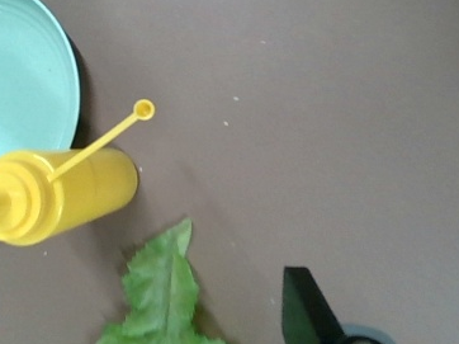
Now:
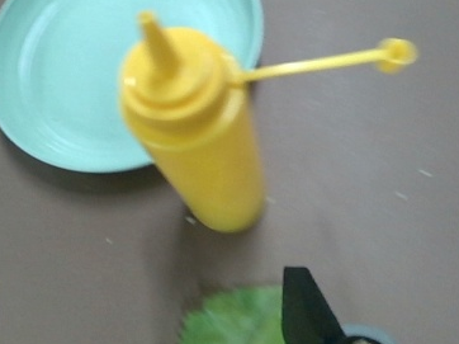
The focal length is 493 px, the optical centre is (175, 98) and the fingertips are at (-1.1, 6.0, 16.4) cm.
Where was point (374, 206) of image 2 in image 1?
[212, 139]
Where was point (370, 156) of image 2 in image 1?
[196, 102]
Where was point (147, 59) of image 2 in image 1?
out of view
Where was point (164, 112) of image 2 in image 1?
[17, 231]
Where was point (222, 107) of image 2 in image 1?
[52, 202]
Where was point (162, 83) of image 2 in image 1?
[3, 217]
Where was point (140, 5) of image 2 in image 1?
out of view
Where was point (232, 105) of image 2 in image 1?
[59, 195]
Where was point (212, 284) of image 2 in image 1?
[129, 247]
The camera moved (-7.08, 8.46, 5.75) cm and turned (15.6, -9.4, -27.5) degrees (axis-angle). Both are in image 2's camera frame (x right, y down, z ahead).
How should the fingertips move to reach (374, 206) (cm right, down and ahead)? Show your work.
Match in image 1: (212, 139)
Lens distortion: small
With the camera's turn undone = (212, 139) rotated by (-15.6, 9.4, 27.5) degrees = (238, 313)
Disparity in x = 238 - 374 = -136 px
Pixels from centre = 238 - 175 = 63 px
Depth = (focal length × move right - pixels from centre × move ahead) / disparity = (493 × (-7.08) - 63 × 5.75) / (-136) = (-3490.44 - 362.25) / (-136) = -3852.69 / (-136) = 28.3 cm
Right of the camera = (x - centre x) × depth / focal length = (374 - 175) × 28.3 / 493 = 11.4 cm
Down from the camera = (y - centre y) × depth / focal length = (206 - 98) × 28.3 / 493 = 6.2 cm
From the fingertips = (right, down, depth) - fingertips = (11.4, 6.2, 28.3) - (-1.1, 6.0, 16.4) = (12.5, 0.2, 11.9) cm
Between the fingers? no
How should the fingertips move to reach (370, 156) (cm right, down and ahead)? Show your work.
Match in image 1: (196, 102)
Lens distortion: small
With the camera's turn undone = (196, 102) rotated by (-15.6, 9.4, 27.5) degrees = (241, 266)
Disparity in x = 241 - 370 = -129 px
Pixels from centre = 241 - 175 = 66 px
Depth = (focal length × move right - pixels from centre × move ahead) / disparity = (493 × (-7.08) - 66 × 5.75) / (-129) = (-3490.44 - 379.5) / (-129) = -3869.94 / (-129) = 30.0 cm
Right of the camera ≈ 12.0 cm
Down from the camera ≈ 3.6 cm
From the fingertips = (right, down, depth) - fingertips = (12.0, 3.6, 30.0) - (-1.1, 6.0, 16.4) = (13.1, -2.4, 13.6) cm
Between the fingers? no
